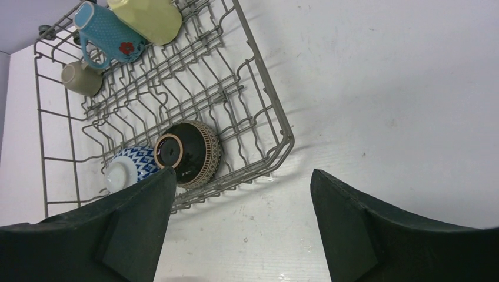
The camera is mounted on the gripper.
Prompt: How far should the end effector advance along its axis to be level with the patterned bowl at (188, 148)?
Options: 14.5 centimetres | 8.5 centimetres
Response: 14.5 centimetres

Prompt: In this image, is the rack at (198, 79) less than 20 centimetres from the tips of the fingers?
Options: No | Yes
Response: No

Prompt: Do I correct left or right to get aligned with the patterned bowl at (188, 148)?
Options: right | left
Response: left

